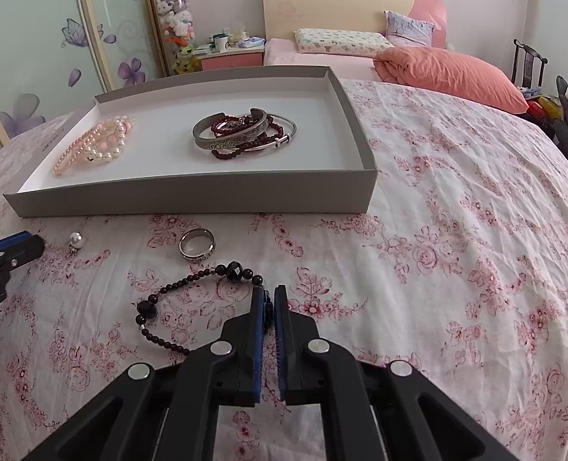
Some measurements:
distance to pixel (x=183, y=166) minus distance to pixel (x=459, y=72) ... -58.3 cm
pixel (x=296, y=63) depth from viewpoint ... 127.0 cm
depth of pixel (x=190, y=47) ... 158.3 cm
